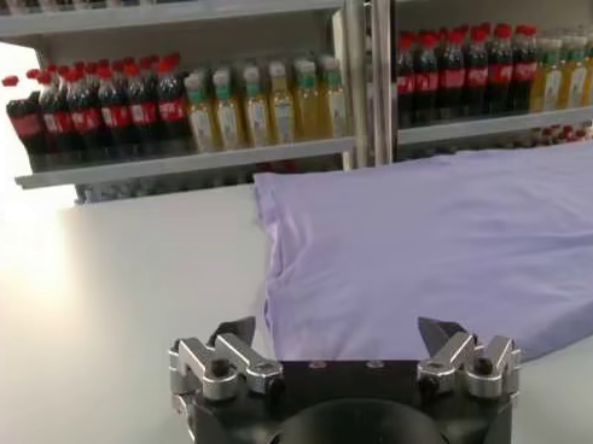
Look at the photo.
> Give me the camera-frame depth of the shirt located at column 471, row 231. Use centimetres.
37.9 cm
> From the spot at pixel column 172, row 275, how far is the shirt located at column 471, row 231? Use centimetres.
28.5 cm
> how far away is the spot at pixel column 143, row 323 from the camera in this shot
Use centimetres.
30.4 cm
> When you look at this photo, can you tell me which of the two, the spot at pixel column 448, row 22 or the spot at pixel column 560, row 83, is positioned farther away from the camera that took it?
The spot at pixel column 448, row 22
